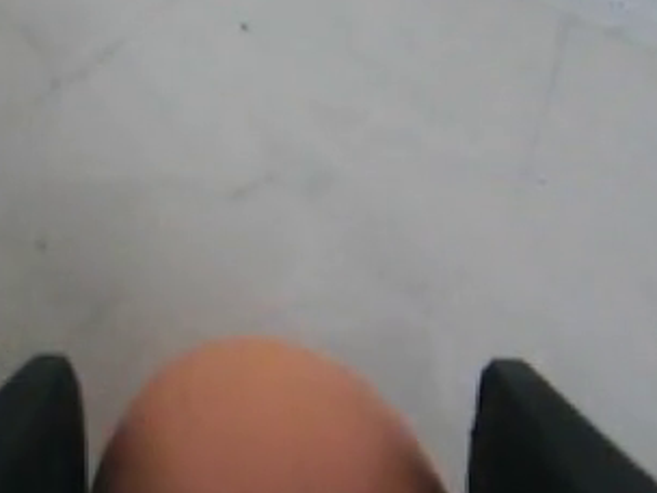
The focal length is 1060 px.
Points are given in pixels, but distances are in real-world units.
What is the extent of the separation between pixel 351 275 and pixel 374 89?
2.8cm

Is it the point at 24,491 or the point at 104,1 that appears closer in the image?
the point at 24,491

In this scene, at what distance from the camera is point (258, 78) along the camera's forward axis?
0.16 meters

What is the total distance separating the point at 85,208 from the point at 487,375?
0.07m

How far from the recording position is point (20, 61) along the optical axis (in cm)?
15.1

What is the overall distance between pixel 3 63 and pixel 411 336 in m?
0.07

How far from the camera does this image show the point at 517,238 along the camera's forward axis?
0.16 metres

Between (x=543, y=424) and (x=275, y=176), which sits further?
(x=275, y=176)

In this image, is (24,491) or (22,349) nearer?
(24,491)

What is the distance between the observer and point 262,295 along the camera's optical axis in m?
0.15

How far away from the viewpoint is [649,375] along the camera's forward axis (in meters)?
0.16

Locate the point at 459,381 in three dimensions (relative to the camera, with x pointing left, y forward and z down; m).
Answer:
(-0.019, 0.157, 0.019)

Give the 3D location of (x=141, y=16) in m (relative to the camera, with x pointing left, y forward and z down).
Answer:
(0.028, 0.154, -0.034)

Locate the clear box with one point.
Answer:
[240,46]

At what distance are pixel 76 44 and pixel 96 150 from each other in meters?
0.02

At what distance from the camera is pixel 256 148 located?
0.509 feet

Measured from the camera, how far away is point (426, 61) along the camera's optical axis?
16.0 centimetres

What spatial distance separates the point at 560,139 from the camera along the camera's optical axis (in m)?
0.16
